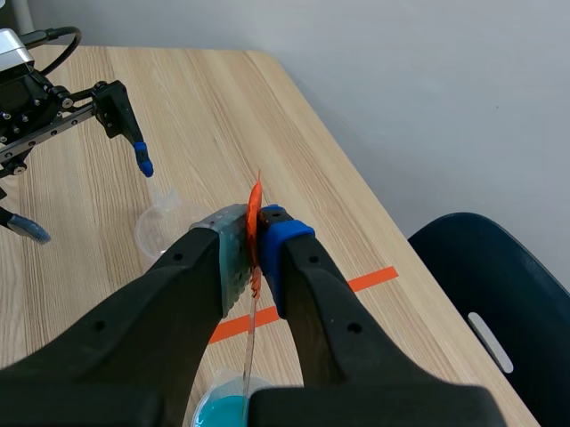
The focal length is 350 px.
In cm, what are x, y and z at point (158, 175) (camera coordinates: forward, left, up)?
(56.4, 21.4, 5.8)

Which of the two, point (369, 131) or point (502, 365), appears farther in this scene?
point (369, 131)

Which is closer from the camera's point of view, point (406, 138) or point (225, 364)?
point (225, 364)

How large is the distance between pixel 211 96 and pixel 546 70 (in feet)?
2.514

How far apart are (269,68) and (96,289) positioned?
2.121ft

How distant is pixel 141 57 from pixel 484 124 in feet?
2.852

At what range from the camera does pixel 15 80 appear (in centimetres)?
27.3

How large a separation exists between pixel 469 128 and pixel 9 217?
100.9 centimetres

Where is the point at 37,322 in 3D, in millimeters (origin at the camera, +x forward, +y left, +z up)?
(389, 286, -126)

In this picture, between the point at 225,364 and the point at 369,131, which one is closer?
the point at 225,364

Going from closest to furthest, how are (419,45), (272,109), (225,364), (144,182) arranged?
(225,364) < (144,182) < (272,109) < (419,45)

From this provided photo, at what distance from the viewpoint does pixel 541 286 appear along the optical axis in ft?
1.820

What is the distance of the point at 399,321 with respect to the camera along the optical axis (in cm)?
51.8

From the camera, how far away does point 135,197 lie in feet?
1.728

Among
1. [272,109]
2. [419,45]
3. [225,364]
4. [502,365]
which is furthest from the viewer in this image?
[419,45]

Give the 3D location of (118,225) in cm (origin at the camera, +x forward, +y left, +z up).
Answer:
(49.0, 24.3, -2.0)

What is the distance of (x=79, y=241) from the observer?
18.13 inches

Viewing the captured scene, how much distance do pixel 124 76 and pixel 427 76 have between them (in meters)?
0.699

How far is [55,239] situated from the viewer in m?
0.452

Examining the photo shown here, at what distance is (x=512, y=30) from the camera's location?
2.461ft

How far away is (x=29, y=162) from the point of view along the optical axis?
0.512m

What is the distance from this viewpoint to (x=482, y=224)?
0.609 meters

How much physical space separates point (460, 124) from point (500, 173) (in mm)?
230
